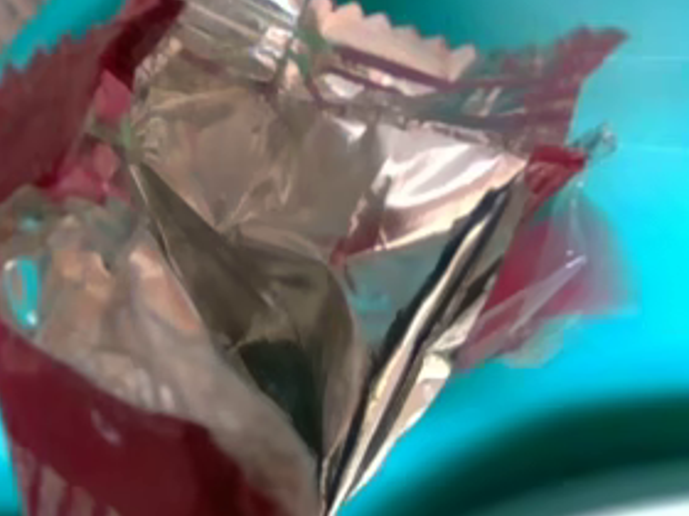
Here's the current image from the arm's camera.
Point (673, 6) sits 11cm from the camera.
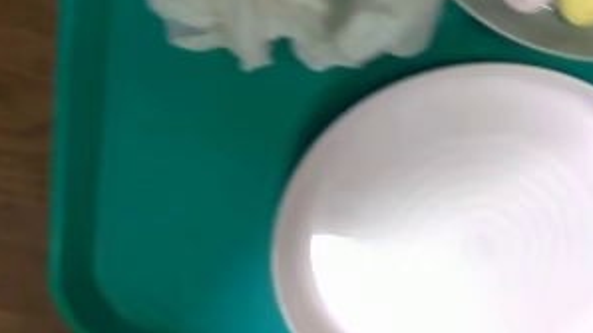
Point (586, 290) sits 29cm from the camera.
